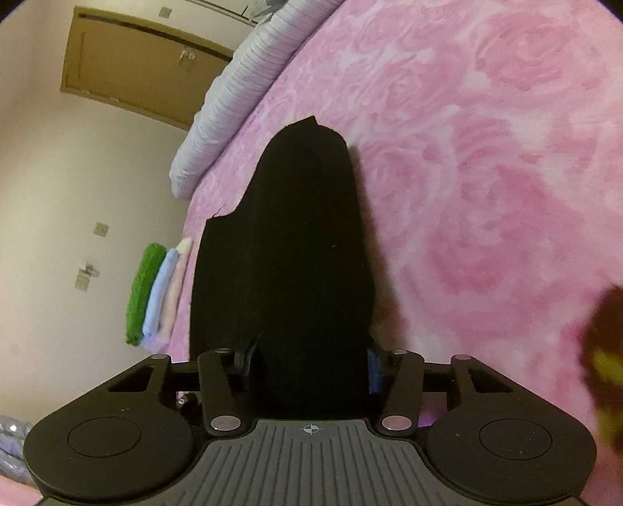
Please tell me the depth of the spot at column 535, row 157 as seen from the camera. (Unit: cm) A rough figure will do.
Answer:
10 centimetres
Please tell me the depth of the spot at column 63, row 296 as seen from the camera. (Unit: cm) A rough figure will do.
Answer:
125 centimetres
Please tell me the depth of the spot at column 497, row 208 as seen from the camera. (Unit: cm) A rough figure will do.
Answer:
11 centimetres
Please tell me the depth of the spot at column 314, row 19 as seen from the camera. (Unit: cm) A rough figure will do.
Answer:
47 centimetres
